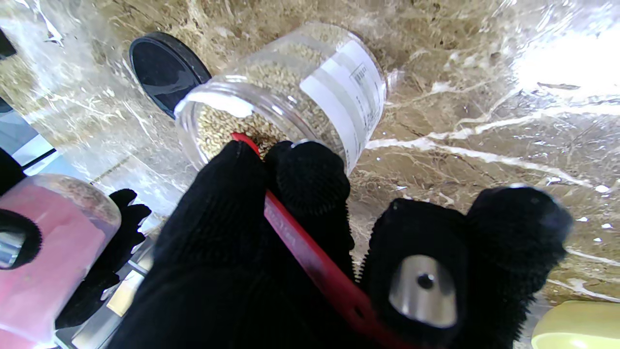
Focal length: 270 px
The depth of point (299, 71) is 11.2cm.
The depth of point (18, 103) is 48.8cm.
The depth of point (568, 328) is 19.2cm.
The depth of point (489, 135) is 15.4cm.
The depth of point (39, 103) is 44.0cm.
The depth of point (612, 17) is 10.1cm.
